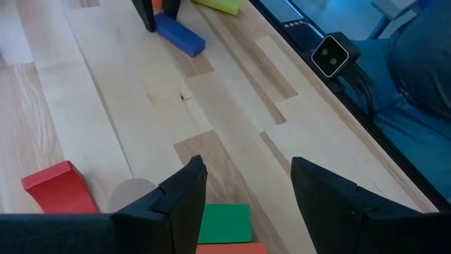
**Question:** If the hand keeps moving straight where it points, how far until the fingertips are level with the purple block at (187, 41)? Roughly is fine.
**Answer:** The purple block at (187, 41): 21 centimeters.

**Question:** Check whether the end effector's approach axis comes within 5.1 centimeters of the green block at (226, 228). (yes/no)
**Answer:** no

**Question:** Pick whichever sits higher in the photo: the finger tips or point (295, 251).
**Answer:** The finger tips are higher in the photo.

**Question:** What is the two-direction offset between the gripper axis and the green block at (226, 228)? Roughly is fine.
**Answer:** Shift 1 centimeter left and 8 centimeters down.

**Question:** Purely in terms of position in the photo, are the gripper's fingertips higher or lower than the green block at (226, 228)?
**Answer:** The gripper's fingertips are higher in the photo.

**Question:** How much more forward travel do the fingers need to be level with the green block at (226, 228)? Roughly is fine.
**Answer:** Looks like 5 centimeters.

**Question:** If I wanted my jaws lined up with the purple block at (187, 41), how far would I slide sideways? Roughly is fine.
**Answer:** Around 6 centimeters left.

